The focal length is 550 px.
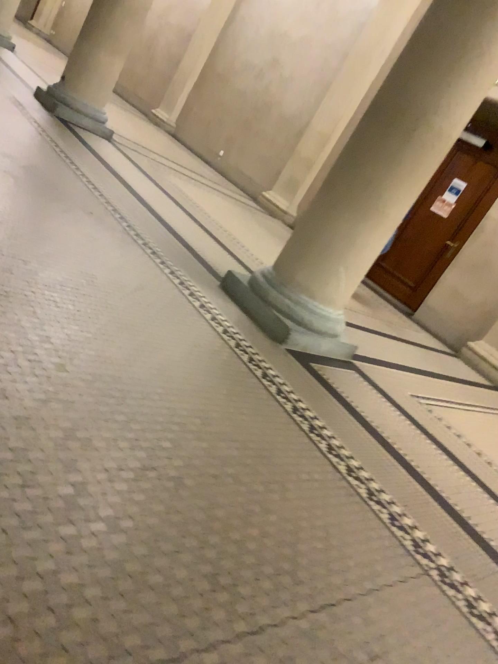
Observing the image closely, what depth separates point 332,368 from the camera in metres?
3.26

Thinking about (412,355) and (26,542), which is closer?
(26,542)

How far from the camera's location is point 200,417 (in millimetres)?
1947

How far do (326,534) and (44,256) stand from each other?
1.67 m

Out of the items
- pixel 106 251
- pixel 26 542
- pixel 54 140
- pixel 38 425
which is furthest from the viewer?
pixel 54 140

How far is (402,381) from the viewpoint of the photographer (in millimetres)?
3820

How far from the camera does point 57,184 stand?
3.52 m

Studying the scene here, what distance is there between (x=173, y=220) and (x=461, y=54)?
2268 mm

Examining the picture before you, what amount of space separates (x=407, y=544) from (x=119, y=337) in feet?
4.27

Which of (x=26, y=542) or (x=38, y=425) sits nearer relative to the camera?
(x=26, y=542)

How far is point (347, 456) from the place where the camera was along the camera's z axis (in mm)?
2324

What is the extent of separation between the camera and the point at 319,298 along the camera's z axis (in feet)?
11.1

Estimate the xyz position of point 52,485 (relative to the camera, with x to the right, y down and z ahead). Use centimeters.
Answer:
(-46, 38, 130)

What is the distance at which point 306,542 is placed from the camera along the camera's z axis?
1.64m

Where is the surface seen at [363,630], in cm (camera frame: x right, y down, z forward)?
(30, 80, 144)

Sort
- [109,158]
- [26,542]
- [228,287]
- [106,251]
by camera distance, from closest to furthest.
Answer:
[26,542], [106,251], [228,287], [109,158]

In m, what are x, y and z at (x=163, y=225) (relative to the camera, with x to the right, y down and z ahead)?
(-0.61, -0.72, 4.00)

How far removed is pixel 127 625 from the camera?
1.09 m

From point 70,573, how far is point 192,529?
37 cm

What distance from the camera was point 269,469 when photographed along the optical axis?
74.6 inches

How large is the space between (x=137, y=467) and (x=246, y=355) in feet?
4.04

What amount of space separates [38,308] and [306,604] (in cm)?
134

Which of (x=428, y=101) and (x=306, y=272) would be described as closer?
(x=428, y=101)
